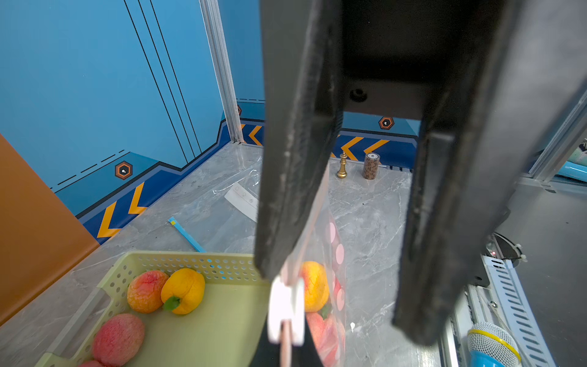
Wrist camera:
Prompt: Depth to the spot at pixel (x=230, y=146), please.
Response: 33.8 inches

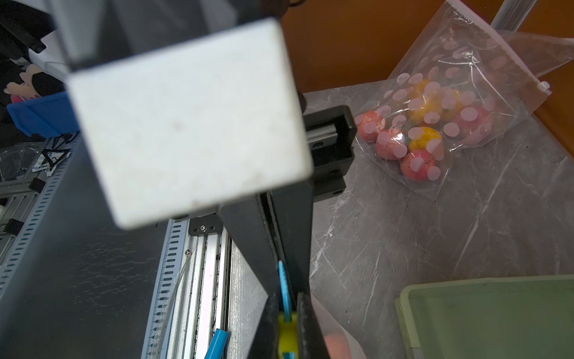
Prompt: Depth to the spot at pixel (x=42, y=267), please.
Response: 18.4 inches

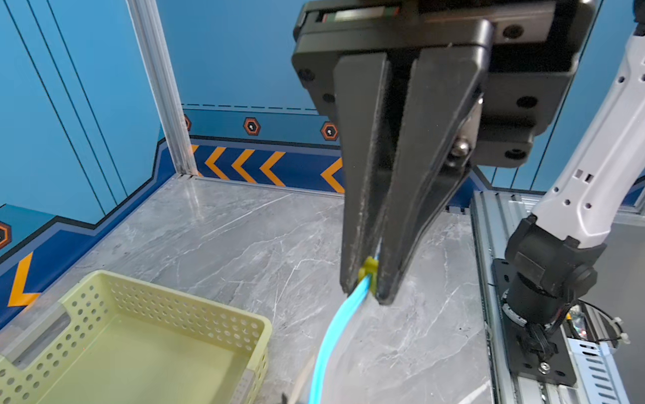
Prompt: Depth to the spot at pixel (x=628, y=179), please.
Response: 14.5 inches

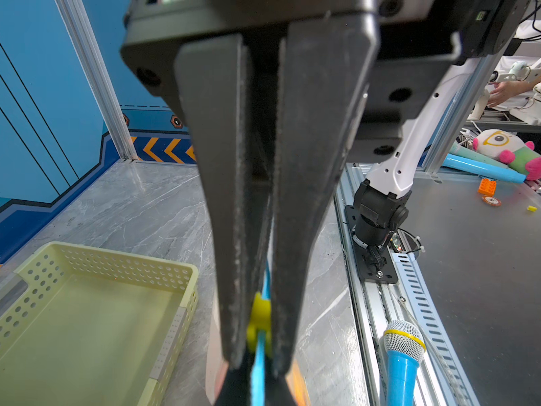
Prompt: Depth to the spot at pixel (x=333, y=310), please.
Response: 16.2 inches

